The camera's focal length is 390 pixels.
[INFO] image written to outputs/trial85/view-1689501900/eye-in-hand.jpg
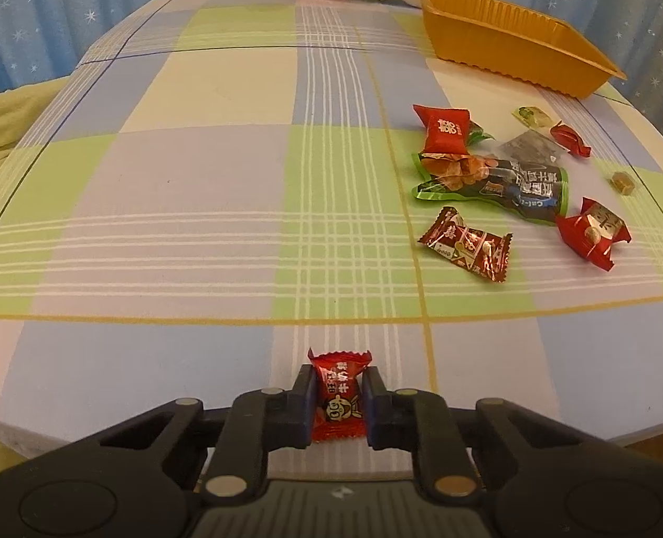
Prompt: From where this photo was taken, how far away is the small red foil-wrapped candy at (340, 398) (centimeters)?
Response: About 14.6 centimeters

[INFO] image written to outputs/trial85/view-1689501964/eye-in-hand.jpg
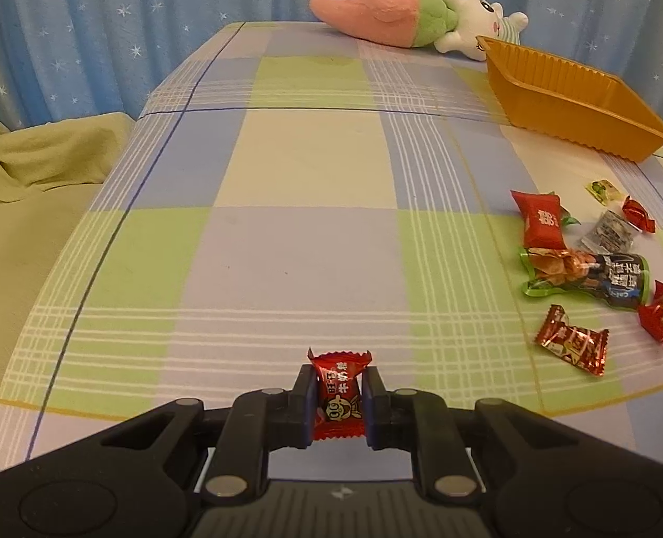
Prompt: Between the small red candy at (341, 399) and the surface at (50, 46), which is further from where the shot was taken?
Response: The surface at (50, 46)

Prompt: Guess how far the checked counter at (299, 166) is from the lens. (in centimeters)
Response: About 34.3 centimeters

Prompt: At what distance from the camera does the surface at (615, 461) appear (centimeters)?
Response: About 5.5 centimeters

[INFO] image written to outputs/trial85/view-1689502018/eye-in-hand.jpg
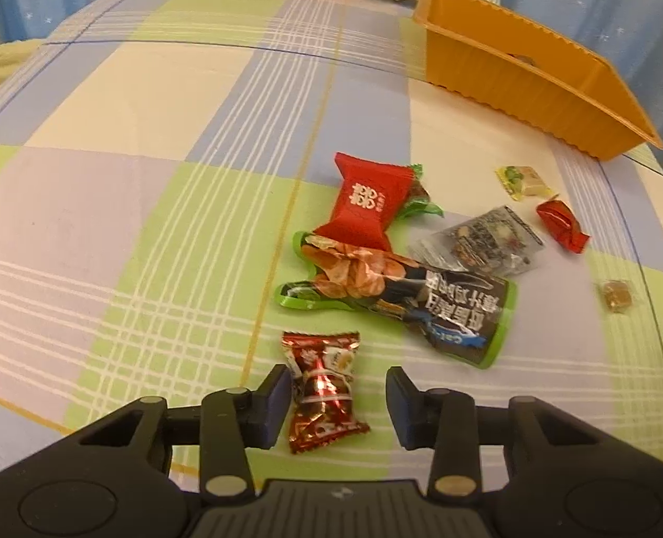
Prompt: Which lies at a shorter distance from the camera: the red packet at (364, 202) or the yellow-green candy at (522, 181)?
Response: The red packet

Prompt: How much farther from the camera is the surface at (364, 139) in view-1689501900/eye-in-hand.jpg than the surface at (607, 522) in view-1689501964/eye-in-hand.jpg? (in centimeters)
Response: 25.3 centimeters

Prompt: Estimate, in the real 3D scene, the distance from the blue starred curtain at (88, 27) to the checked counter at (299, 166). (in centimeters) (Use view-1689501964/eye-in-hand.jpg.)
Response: About 86.7 centimeters

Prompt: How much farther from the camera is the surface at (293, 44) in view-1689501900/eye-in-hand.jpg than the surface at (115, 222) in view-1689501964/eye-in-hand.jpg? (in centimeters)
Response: 11.4 centimeters

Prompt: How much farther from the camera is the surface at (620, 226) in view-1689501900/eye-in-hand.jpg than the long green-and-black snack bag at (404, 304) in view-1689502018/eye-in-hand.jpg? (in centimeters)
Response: 4.7 centimeters

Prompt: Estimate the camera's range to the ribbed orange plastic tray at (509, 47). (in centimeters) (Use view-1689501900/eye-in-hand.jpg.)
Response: About 36.6 centimeters

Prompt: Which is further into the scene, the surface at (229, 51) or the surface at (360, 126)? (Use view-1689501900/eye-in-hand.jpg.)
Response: The surface at (229, 51)

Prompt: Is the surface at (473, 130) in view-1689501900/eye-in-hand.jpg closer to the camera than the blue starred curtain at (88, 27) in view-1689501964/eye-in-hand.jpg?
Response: Yes

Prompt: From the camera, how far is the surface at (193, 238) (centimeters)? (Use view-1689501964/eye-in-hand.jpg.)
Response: About 28.0 centimeters

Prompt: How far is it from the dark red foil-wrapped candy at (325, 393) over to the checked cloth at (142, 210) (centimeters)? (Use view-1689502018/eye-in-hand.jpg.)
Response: About 15.0 centimeters

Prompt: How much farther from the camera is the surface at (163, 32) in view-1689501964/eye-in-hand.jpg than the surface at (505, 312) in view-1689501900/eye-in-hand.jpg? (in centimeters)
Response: 54.1 centimeters

